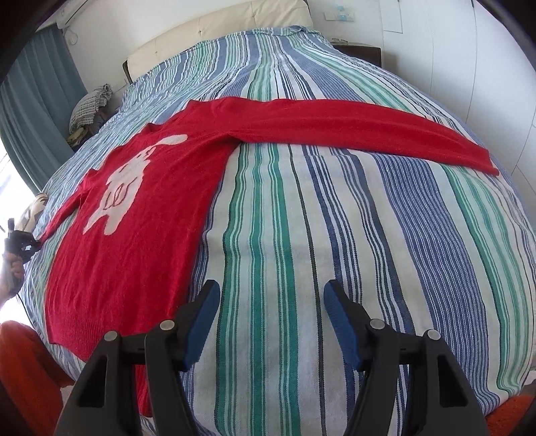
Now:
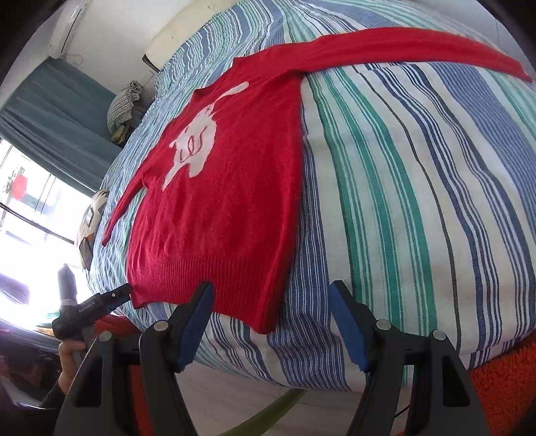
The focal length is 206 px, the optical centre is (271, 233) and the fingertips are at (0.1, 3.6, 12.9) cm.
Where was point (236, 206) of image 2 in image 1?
[131, 289]
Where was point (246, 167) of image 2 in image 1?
[147, 249]
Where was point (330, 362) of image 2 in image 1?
out of view
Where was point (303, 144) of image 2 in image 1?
[201, 241]
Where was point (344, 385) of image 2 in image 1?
out of view
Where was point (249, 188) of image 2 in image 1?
[144, 275]
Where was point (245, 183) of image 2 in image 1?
[142, 267]
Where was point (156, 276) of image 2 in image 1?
[66, 325]
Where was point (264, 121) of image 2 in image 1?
[178, 197]
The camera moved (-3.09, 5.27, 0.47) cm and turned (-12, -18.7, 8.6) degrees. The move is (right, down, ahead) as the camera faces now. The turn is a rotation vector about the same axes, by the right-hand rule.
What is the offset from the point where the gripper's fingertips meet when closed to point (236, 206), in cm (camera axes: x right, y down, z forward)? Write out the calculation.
Same point in image 1: (131, 289)
Lens distortion: too large to triangulate
Depth ≈ 17.6 cm
Right of the camera = (x - centre x) * depth / focal length = (236 - 271) * 17.6 / 206 = -3.0 cm
Down from the camera = (y - centre y) * depth / focal length = (206 - 233) * 17.6 / 206 = -2.3 cm
From the fingertips = (right, down, depth) - fingertips = (-3.0, -2.3, 17.6) - (0.1, 3.6, 12.9) = (-3.1, -5.9, 4.7) cm
Would closing now pinch that exact spot? no
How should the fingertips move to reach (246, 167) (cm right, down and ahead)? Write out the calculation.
Same point in image 1: (147, 249)
Lens distortion: too large to triangulate
Depth ≈ 18.7 cm
Right of the camera ≈ -2.3 cm
Down from the camera ≈ -6.2 cm
From the fingertips = (right, down, depth) - fingertips = (-2.3, -6.2, 18.7) - (0.1, 3.6, 12.9) = (-2.4, -9.8, 5.8) cm
Would closing now pinch that exact spot? no
